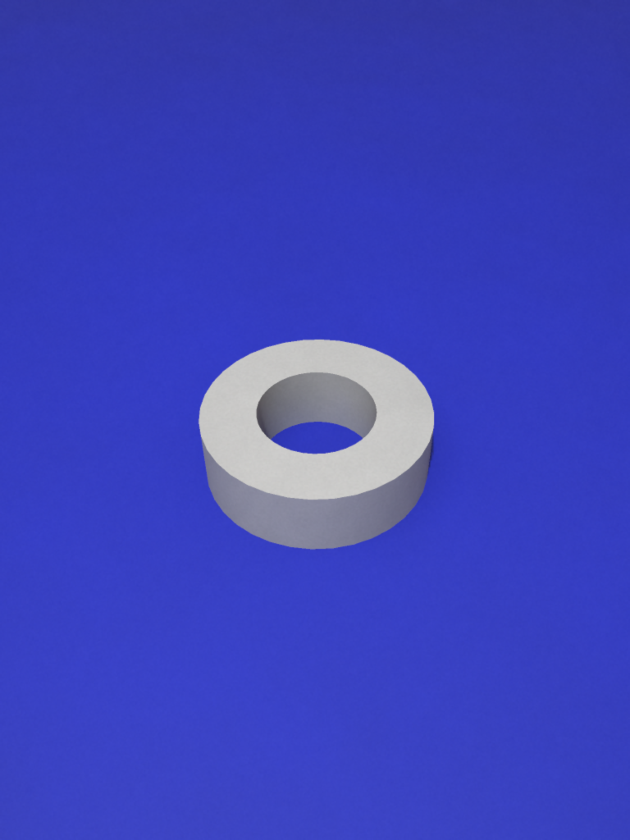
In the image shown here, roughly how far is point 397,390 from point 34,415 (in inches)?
4.32

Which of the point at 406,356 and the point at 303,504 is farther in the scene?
the point at 406,356

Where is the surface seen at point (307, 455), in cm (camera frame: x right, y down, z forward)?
(-0.2, 0.9, 19.4)

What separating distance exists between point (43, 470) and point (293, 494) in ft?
0.26

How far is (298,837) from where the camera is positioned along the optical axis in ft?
0.48

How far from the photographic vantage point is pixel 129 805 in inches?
5.99

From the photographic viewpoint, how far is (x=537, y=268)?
0.954 ft

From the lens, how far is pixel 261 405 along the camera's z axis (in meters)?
0.21

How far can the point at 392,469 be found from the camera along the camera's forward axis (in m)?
0.19

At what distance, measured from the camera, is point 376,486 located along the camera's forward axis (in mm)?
187

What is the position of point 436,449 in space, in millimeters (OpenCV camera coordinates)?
(35, 9, 222)

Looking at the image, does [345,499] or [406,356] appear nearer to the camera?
[345,499]

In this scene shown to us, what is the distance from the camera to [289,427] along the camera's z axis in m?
0.23

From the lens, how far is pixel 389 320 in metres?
0.27

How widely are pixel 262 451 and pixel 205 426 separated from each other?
18 millimetres

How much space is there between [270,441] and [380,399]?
33mm

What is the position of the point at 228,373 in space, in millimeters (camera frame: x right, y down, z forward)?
(-24, -13, 218)

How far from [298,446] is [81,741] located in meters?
0.10

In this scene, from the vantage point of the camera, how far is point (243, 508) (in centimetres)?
19.6

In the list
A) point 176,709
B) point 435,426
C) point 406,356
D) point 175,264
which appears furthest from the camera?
point 175,264

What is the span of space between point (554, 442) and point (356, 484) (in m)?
0.07

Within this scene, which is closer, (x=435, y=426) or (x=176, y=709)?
(x=176, y=709)

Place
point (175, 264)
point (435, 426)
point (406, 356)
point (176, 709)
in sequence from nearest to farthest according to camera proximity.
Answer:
1. point (176, 709)
2. point (435, 426)
3. point (406, 356)
4. point (175, 264)
